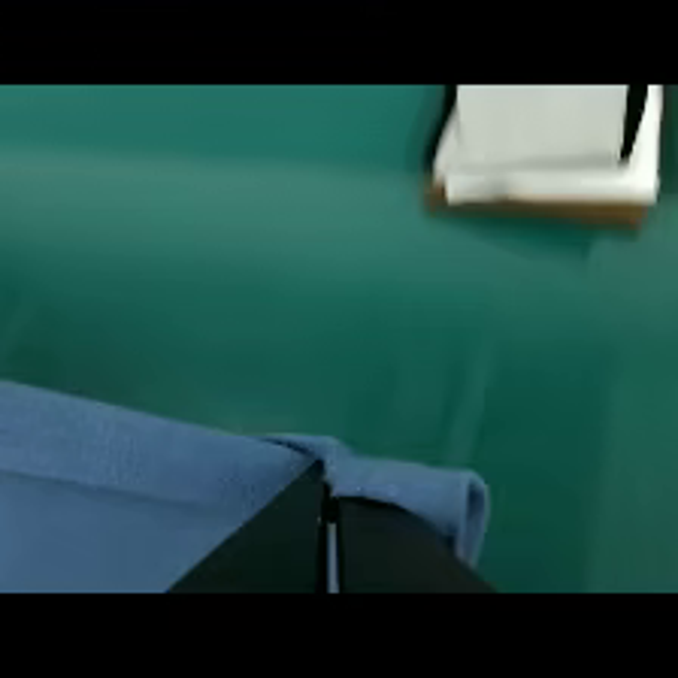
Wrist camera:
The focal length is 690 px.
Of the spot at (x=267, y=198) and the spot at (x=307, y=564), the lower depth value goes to the spot at (x=307, y=564).
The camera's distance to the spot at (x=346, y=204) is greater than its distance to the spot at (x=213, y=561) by 472 mm.
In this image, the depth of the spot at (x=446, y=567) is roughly 109 mm.
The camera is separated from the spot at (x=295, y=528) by 127 mm.
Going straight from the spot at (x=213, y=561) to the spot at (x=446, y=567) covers 37 mm.
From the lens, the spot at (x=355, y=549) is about 119 mm away.
